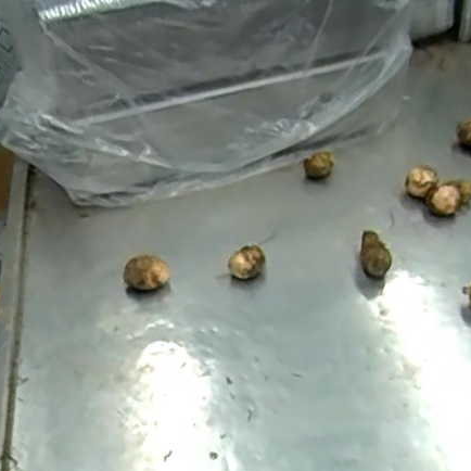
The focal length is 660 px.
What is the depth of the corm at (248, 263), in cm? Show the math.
Edges: (227, 263), (265, 263)
Actual size ≈ 4.3 cm
Apparent size = 265 - 227 = 38 px
Depth = focal length × actual size / apparent size = 660 × 4.3 / 38 = 74.7 cm
